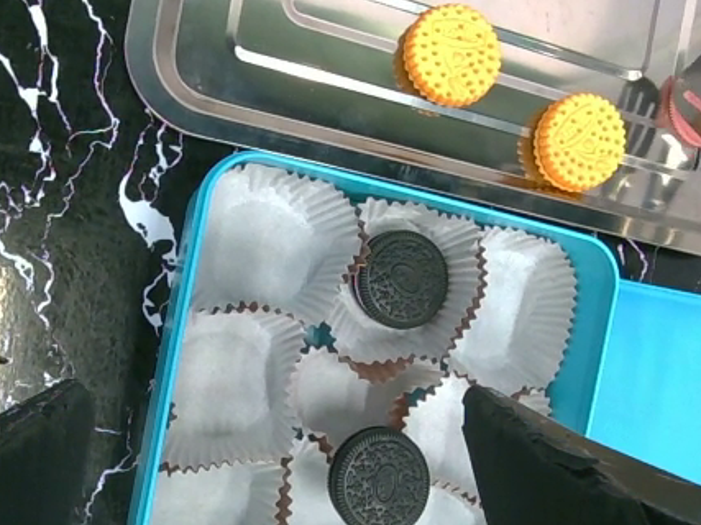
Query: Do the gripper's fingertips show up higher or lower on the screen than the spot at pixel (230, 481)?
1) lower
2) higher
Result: 2)
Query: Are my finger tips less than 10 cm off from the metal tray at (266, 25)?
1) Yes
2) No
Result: 2)
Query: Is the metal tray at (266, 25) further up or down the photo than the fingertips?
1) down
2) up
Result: 2)
